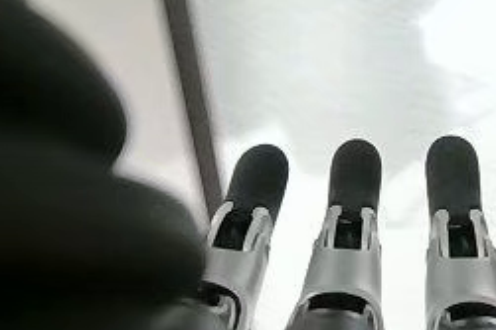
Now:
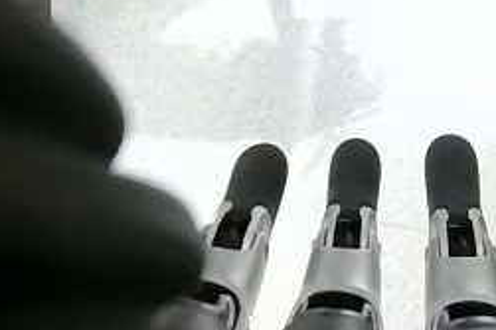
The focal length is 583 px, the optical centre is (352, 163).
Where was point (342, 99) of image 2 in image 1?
[486, 101]
